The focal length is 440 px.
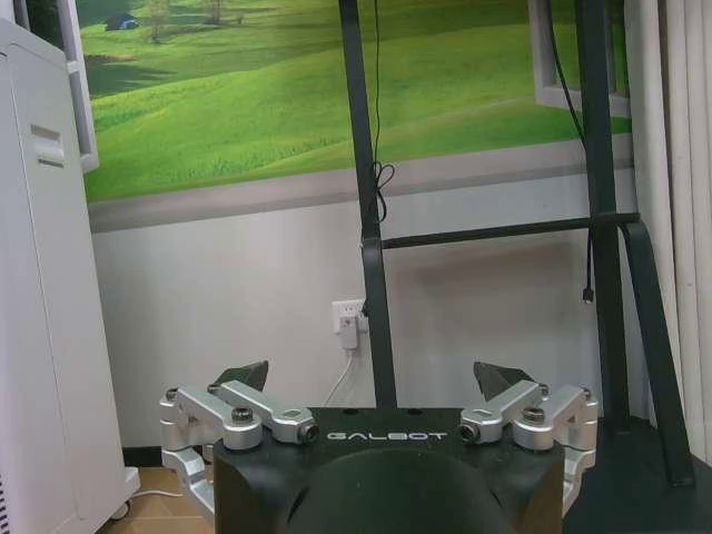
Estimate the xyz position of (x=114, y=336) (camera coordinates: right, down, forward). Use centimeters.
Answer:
(-67.1, 18.7, 122.8)

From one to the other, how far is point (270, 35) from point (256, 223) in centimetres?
48.2

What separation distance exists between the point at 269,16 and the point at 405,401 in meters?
1.056

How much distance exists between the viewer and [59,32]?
116.8 centimetres

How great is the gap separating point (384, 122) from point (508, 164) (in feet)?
1.068

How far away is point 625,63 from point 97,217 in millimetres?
1400

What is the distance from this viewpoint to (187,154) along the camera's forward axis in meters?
1.159

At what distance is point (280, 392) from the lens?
46.97 inches

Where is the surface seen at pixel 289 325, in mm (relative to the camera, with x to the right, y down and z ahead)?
(-164, 148, 1172)

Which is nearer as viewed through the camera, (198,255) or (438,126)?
(438,126)

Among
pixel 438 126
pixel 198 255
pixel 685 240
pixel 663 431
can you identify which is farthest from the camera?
pixel 198 255

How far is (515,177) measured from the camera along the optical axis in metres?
1.075

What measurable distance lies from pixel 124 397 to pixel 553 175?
4.293 ft

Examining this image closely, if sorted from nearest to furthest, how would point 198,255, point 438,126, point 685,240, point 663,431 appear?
point 663,431 < point 685,240 < point 438,126 < point 198,255

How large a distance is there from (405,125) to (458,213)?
0.847 feet

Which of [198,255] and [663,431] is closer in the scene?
[663,431]

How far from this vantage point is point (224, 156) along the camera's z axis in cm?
115.0

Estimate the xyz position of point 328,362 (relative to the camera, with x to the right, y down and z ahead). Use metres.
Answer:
(-0.059, 0.246, 1.169)

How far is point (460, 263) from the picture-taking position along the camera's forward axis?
1105 millimetres

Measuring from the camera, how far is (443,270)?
111.1 centimetres

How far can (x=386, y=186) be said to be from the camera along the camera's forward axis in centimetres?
111.2

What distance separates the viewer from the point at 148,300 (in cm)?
121.0
